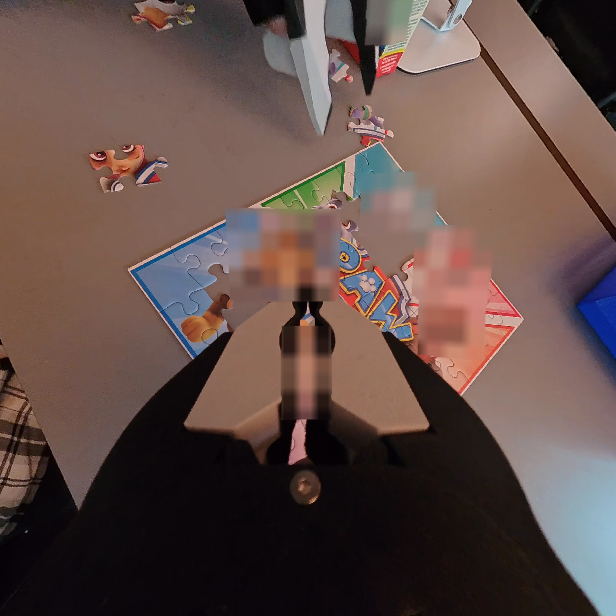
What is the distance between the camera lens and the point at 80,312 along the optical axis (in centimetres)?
16.6

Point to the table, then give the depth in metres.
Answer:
(100,83), 0.207 metres

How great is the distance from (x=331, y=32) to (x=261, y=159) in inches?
5.18

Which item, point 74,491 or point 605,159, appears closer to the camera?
point 74,491

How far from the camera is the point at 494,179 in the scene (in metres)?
0.301

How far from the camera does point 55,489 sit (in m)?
0.255

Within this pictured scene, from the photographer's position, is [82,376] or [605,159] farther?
[605,159]

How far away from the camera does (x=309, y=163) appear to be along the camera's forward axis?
9.46 inches

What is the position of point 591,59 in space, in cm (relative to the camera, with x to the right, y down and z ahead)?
(100.2, -87.8, 91.3)

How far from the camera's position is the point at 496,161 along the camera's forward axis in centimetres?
30.9

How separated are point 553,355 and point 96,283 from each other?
399 millimetres

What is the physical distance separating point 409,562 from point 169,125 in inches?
11.35

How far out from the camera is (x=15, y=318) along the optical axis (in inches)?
6.16

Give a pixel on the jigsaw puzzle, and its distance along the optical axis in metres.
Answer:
(186, 283), 0.187 metres

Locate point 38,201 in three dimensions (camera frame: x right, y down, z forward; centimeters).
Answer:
(-18.3, -7.2, 17.5)

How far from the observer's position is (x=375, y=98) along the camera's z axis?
0.283 meters

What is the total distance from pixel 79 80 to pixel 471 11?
0.521 meters

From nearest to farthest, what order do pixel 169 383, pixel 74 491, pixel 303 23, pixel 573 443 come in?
pixel 169 383, pixel 74 491, pixel 303 23, pixel 573 443

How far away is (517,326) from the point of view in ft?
0.834
